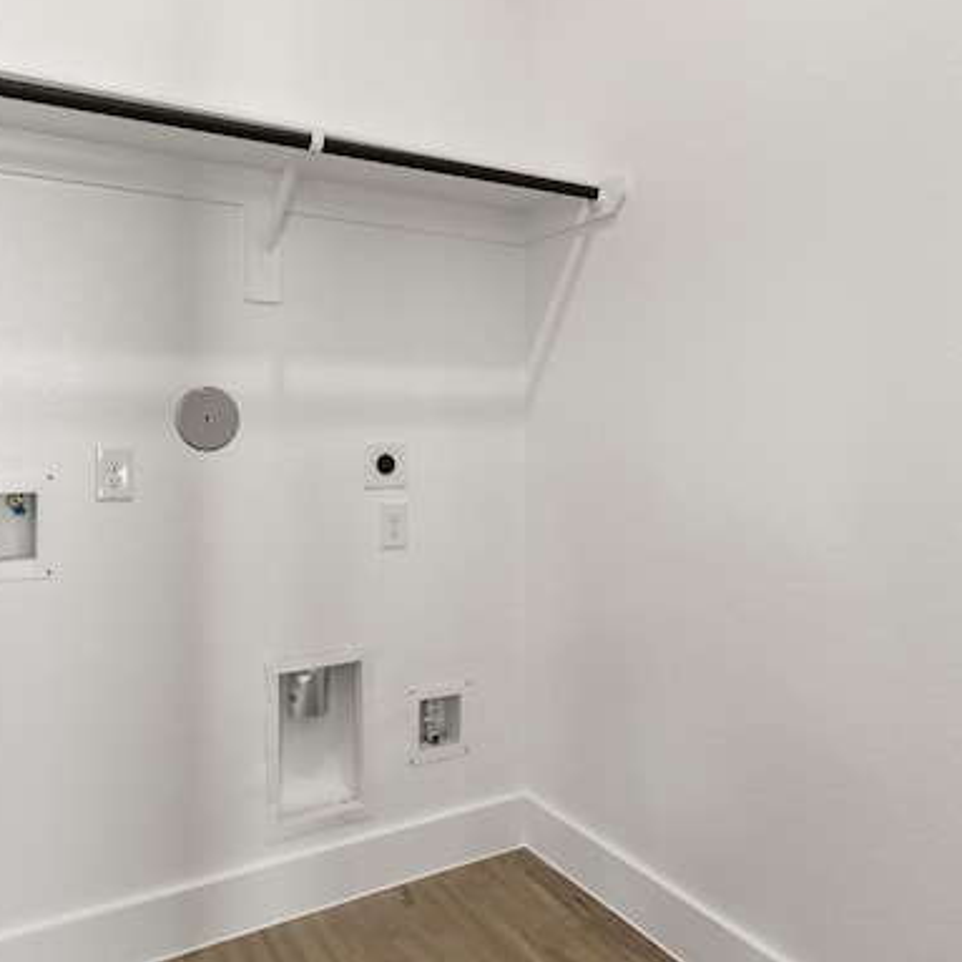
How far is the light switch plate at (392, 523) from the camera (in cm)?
188.1
